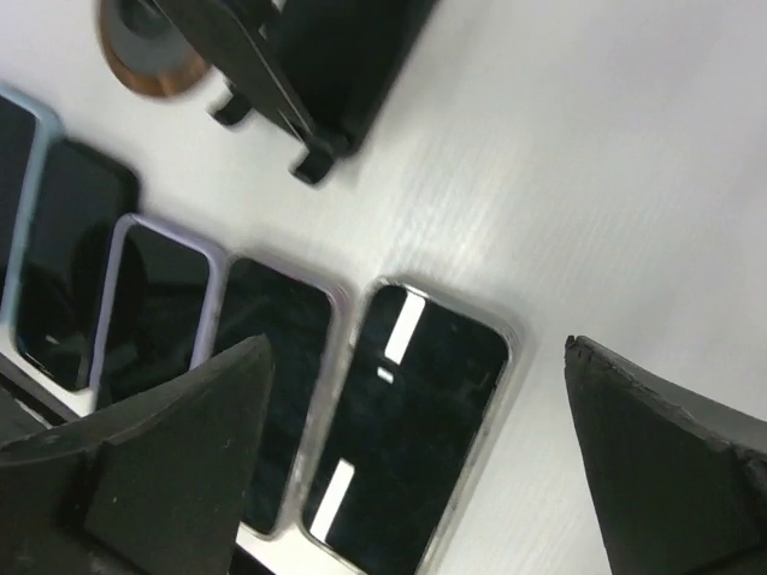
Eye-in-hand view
Operator: How far is the phone at (89, 184) from the end effector fingertips?
Robot: 257 millimetres.
Operator: How far do I shift left or right to line up with the black holder at (310, 57)?
Robot: Left: 47 millimetres.
Operator: What is the depth gap between the gripper fingertips and the black holder at (310, 57), along the approach direction only?
Robot: 136 millimetres.
